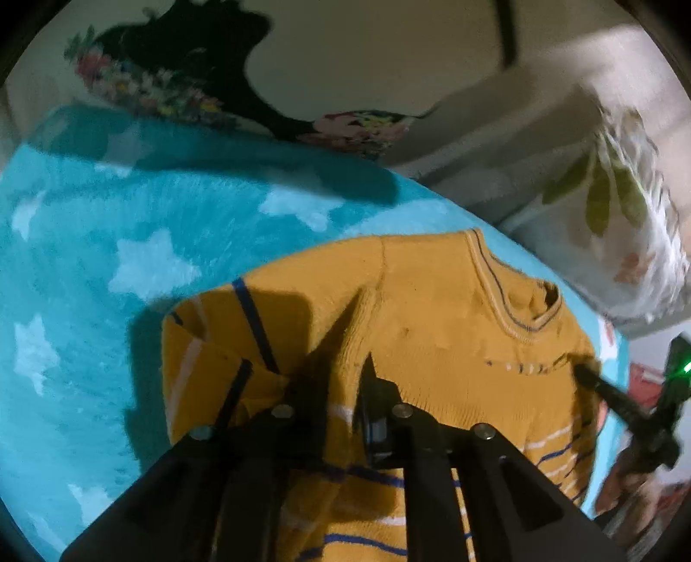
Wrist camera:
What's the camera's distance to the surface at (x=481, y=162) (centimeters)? 21.7 centimeters
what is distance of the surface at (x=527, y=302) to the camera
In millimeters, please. 193 millimeters
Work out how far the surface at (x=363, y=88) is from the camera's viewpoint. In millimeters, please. 107 millimeters
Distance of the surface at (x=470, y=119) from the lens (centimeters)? 17.7 centimeters
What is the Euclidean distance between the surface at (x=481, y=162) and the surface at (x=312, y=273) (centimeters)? 21.7 centimeters
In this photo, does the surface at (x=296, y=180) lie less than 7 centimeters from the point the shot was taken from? no
